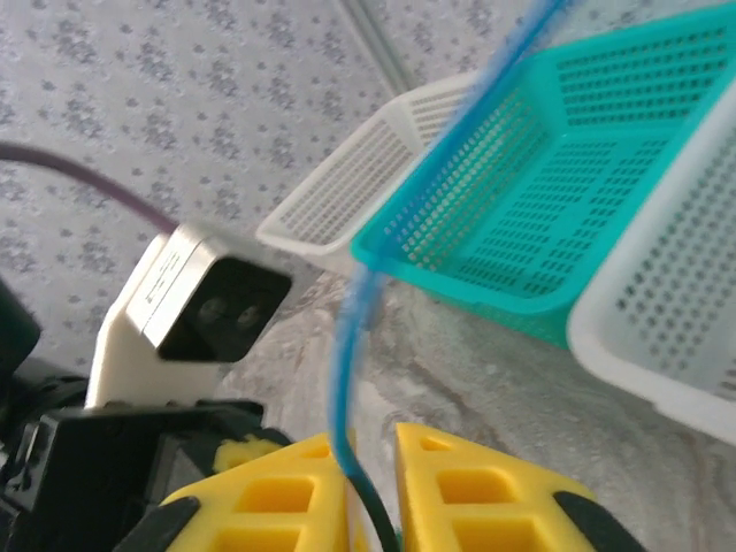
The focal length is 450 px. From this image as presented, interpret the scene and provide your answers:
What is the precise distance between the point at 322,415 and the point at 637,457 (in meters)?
0.29

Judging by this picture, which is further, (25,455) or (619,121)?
(619,121)

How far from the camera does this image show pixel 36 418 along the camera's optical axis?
16.3cm

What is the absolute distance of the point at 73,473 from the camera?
0.12 metres

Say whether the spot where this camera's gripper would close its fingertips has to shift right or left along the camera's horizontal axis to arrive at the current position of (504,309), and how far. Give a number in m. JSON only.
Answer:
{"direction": "right", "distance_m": 0.086}

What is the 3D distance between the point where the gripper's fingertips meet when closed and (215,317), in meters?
0.08

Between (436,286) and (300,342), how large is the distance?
0.975 feet

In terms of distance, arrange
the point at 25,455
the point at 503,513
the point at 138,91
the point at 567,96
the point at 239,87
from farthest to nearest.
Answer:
the point at 239,87 → the point at 138,91 → the point at 567,96 → the point at 25,455 → the point at 503,513

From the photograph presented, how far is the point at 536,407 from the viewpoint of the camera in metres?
0.34

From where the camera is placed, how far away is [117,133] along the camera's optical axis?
1.865 feet

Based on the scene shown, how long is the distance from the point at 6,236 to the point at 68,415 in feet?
1.78

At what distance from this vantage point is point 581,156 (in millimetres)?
521

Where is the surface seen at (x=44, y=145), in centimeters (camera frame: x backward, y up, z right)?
(-53.0, 15.6, -38.8)

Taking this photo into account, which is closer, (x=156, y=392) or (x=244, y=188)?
(x=156, y=392)

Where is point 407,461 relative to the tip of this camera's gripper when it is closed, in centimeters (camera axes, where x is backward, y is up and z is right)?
(1.9, 0.5, 0.5)

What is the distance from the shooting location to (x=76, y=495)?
12.2 cm

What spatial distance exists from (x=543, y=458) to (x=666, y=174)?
0.21 m

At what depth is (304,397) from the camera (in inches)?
20.17

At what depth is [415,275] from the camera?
1.209 feet

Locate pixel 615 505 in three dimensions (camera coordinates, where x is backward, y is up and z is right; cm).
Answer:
(-27.2, -14.0, 15.1)

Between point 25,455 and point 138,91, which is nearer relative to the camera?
point 25,455

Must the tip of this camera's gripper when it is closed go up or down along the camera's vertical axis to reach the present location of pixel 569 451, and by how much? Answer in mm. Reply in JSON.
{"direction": "down", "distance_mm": 86}

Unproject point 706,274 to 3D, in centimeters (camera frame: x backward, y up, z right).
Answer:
(-28.9, 0.1, 21.9)

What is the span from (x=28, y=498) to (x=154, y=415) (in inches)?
1.38

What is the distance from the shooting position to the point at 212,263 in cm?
13.3

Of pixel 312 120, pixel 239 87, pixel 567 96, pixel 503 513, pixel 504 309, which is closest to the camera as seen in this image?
pixel 503 513

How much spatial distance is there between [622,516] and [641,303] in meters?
0.13
